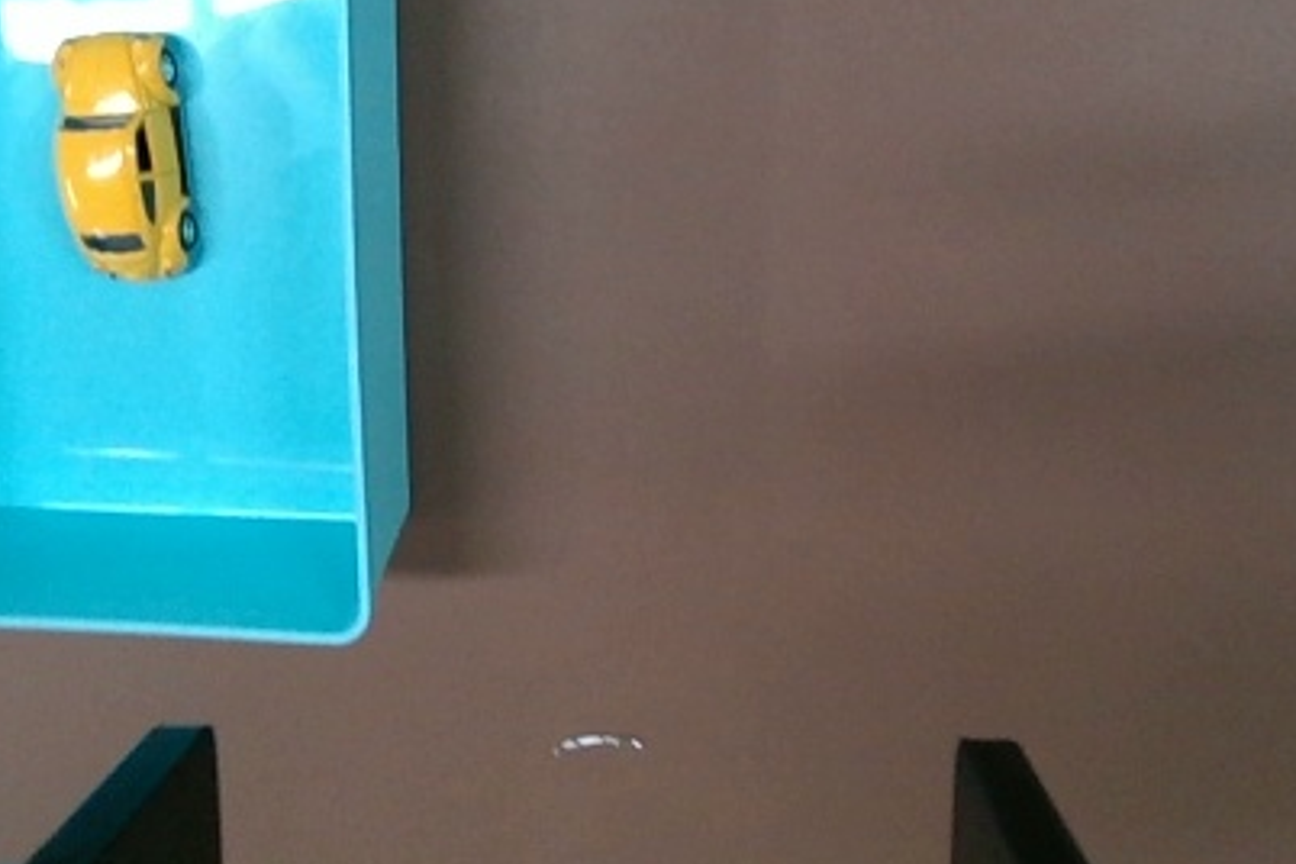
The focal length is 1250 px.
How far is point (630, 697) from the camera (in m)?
0.597
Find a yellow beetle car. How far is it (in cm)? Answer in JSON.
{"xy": [124, 175], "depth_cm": 51.3}
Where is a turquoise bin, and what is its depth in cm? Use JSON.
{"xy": [1, 436], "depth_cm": 58.1}
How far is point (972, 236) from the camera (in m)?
0.537
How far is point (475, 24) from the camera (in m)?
0.526
